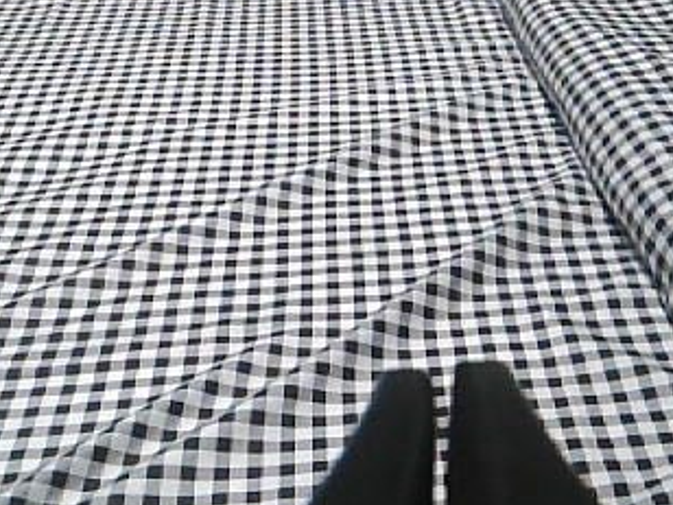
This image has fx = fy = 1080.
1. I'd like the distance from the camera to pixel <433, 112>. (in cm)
109.0 cm.
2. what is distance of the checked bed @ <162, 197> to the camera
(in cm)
100.1 cm.
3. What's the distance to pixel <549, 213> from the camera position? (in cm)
91.8 cm.
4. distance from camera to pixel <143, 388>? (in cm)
78.4 cm.
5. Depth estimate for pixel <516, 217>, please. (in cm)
91.0 cm.
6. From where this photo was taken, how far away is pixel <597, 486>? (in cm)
67.5 cm.
